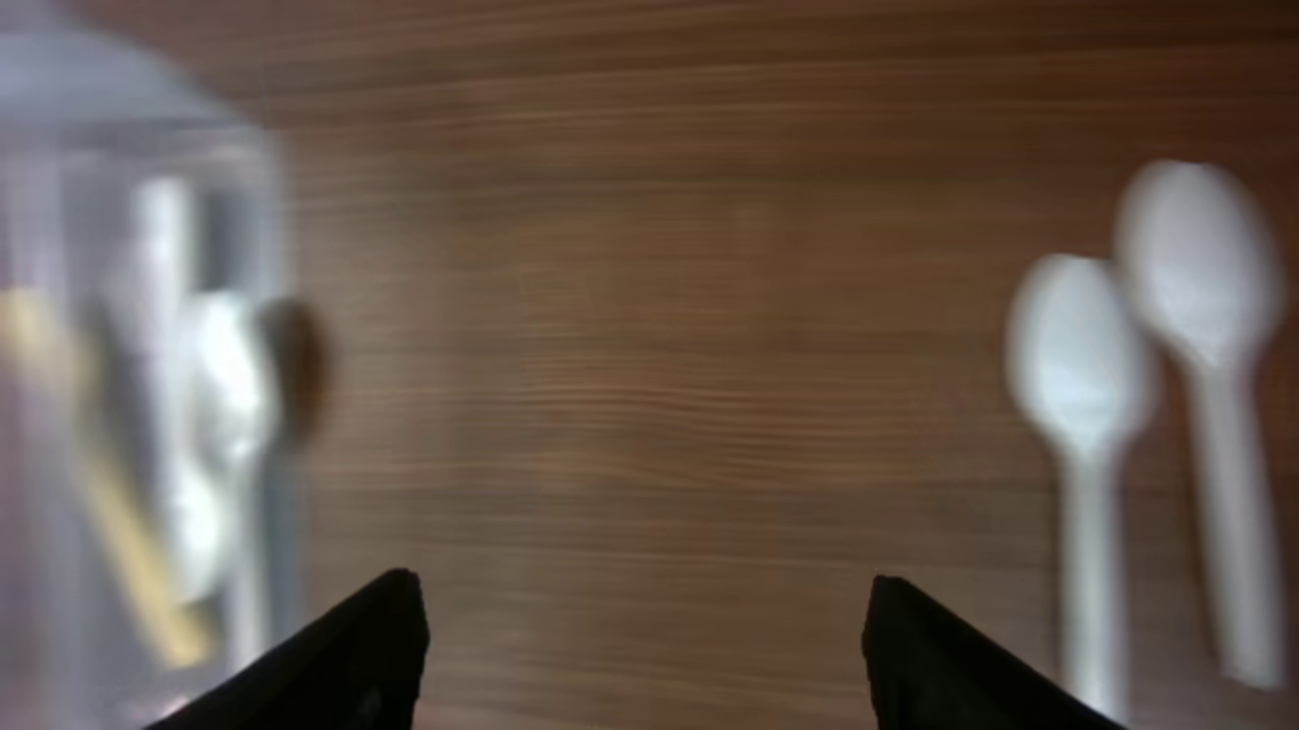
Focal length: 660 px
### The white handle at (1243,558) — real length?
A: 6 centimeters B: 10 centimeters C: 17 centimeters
B

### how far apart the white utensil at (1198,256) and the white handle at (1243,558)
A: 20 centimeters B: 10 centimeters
B

